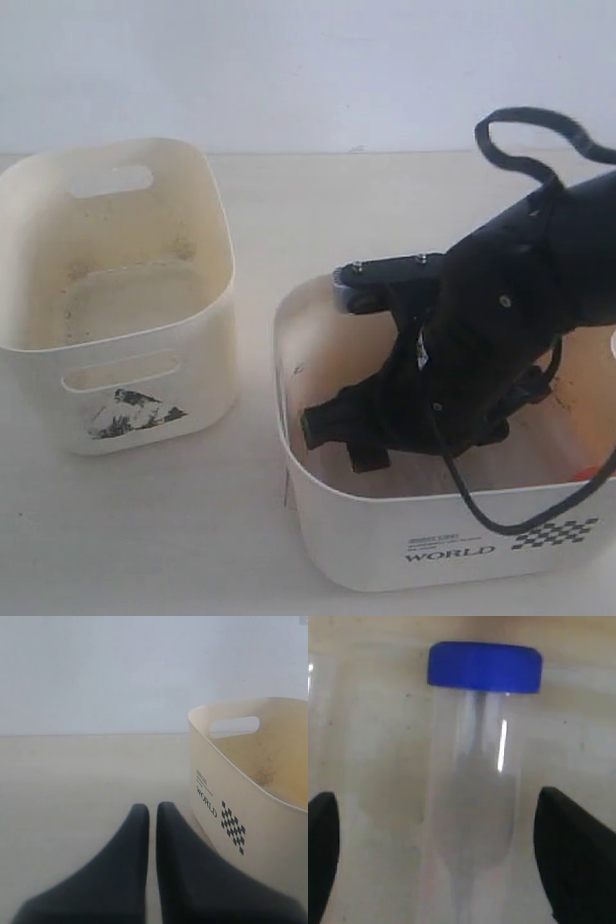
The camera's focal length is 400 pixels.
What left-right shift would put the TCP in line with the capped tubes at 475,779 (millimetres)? right 14
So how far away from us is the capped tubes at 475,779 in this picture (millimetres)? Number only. 143
